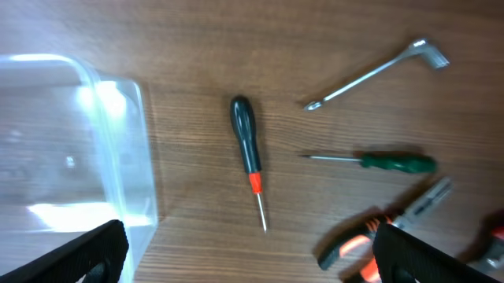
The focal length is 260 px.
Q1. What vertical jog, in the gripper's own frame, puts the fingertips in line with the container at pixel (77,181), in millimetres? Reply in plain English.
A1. The up/down offset of the container at pixel (77,181) from the tool axis, in the end effector's frame, is 81 millimetres down.

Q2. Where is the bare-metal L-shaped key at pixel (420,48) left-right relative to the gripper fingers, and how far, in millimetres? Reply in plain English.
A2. In the left-right direction, the bare-metal L-shaped key at pixel (420,48) is displaced from the claw by 158 millimetres right.

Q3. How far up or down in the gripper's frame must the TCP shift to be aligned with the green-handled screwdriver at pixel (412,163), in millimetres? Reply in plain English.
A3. The gripper's vertical error to the green-handled screwdriver at pixel (412,163), expressed in its own frame, is 54 millimetres down.

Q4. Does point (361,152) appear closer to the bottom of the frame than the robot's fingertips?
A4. No.

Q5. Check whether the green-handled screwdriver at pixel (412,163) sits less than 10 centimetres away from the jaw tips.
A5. no

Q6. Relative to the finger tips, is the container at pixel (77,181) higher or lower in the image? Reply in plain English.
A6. In the image, the container at pixel (77,181) appears higher than the finger tips.

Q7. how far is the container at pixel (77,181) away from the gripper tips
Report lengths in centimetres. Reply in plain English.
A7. The container at pixel (77,181) is located 25.4 centimetres from the end effector's fingertips.

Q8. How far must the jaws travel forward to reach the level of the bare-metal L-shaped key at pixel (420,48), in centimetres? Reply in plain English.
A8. Measured along the approach axis, the fingertips are short of the bare-metal L-shaped key at pixel (420,48) by 17.9 centimetres.

